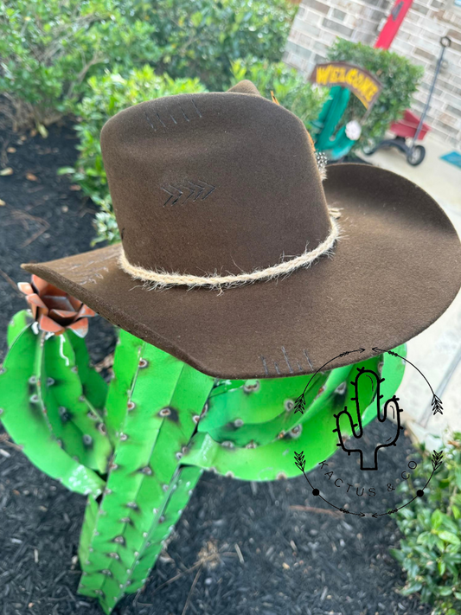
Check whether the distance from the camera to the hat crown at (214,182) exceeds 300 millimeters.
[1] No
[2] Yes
[2] Yes
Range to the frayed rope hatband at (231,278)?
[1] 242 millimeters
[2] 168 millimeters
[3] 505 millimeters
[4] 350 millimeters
[3] 505 millimeters
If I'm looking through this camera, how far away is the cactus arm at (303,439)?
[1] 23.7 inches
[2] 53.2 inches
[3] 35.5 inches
[1] 23.7 inches
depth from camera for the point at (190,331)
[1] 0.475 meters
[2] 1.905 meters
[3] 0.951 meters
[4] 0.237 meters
[1] 0.475 meters
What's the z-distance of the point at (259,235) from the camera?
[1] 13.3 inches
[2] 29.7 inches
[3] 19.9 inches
[3] 19.9 inches
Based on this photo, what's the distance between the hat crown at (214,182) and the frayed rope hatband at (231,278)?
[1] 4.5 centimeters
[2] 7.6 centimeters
[2] 7.6 centimeters
